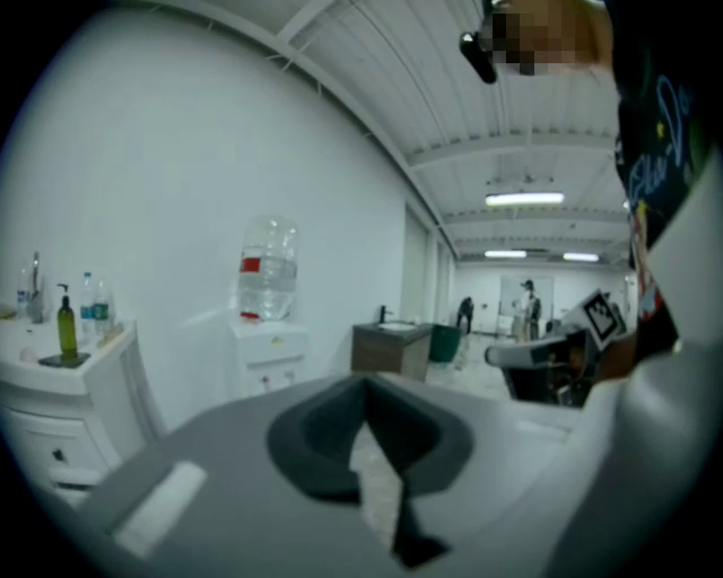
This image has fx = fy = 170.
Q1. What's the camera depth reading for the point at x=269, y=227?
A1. 0.61 m

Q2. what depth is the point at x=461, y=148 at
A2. 1.55 m

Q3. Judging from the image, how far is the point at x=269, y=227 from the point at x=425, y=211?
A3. 3.14 m

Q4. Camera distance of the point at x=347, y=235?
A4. 1.36 m

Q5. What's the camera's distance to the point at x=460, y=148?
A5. 1.56 m

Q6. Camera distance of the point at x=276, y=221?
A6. 0.63 m

